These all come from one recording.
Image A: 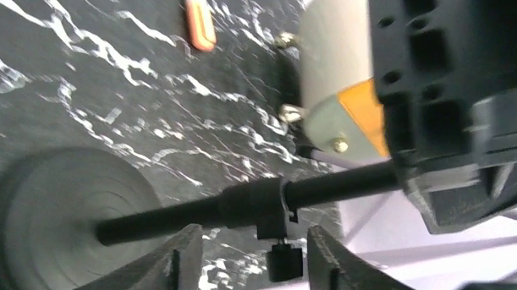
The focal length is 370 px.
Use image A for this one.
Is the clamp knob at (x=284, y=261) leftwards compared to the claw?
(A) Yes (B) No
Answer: B
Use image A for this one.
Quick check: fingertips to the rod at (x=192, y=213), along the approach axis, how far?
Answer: 2.2 cm
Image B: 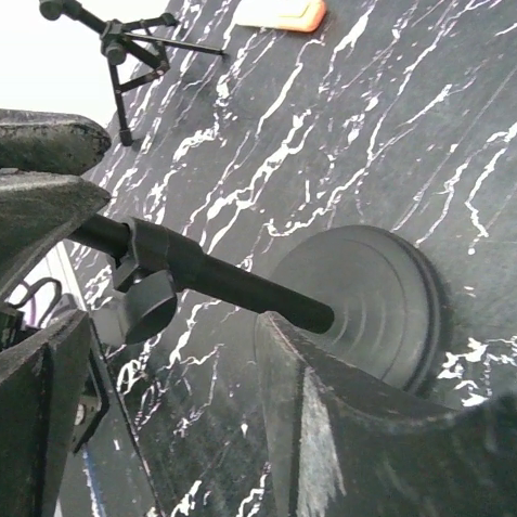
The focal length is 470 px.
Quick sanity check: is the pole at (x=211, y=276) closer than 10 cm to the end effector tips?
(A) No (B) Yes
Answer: B
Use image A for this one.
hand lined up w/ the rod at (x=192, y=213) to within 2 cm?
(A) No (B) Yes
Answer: A
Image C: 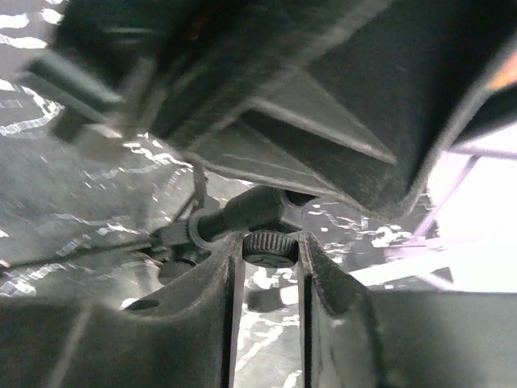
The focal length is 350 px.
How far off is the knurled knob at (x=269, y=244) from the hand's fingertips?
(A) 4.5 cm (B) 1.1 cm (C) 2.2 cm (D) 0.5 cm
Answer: C
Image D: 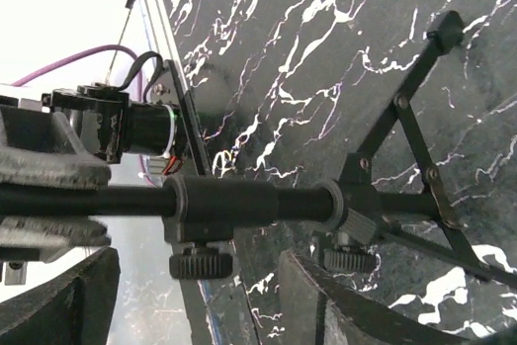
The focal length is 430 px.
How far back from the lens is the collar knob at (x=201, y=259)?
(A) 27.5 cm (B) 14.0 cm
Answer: B
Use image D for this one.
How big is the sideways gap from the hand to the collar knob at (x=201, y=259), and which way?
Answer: 0.2 cm to the right
